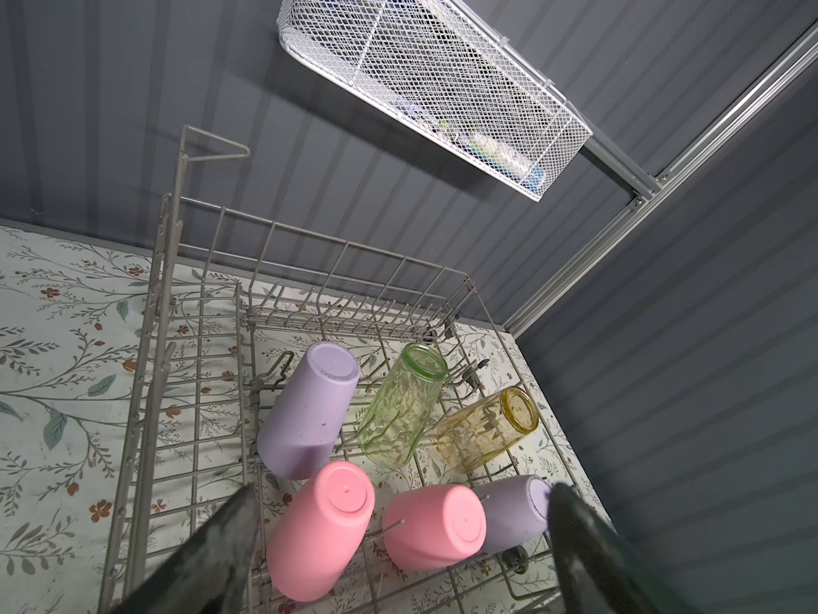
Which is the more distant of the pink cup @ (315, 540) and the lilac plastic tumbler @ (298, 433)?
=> I'd go with the lilac plastic tumbler.
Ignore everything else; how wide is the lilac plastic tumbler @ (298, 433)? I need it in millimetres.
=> roughly 71 millimetres
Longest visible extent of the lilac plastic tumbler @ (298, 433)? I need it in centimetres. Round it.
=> About 15 centimetres.
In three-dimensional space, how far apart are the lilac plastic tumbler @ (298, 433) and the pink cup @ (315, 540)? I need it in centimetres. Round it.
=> About 9 centimetres.
